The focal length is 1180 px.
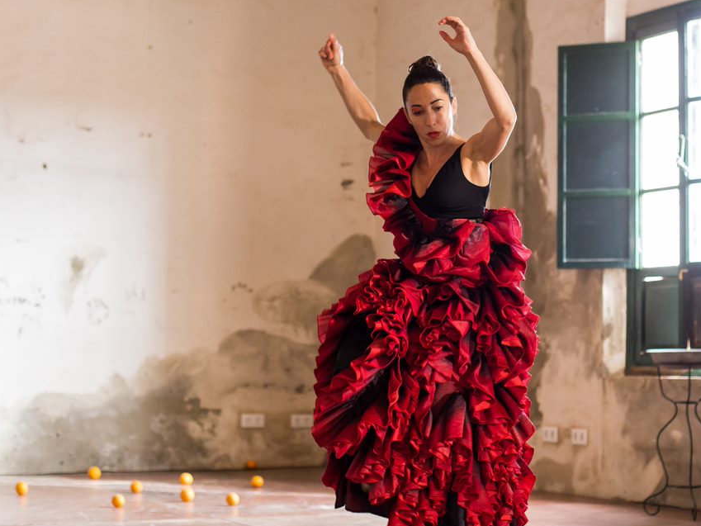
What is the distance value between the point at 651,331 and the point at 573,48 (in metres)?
1.75

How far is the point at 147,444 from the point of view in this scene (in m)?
8.20

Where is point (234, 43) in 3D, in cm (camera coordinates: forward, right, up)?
(868, -85, 160)

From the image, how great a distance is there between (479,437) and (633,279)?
3801 millimetres

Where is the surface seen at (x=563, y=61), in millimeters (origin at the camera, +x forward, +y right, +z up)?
(7161, 1286, 1215)

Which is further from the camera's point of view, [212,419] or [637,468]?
[212,419]

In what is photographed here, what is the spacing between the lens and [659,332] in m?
6.93

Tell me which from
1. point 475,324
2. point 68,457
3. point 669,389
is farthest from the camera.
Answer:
point 68,457

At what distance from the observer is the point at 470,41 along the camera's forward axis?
3.59 metres

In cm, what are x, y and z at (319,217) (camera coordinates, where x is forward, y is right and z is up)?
(887, -23, 34)

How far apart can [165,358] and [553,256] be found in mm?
2822

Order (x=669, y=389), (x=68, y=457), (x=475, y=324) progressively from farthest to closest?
(x=68, y=457) > (x=669, y=389) > (x=475, y=324)

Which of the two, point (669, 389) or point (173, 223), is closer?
point (669, 389)

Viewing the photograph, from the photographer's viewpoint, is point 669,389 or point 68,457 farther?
point 68,457

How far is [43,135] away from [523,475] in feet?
17.4

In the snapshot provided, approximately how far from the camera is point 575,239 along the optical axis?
7.07 metres

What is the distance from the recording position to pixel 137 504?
6172mm

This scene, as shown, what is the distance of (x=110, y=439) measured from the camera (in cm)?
808

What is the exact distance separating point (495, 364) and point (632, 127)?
3738 mm

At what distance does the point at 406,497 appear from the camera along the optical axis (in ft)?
11.6

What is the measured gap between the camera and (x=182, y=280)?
8416 mm

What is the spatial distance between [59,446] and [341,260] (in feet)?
8.07

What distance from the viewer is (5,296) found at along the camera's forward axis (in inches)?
309
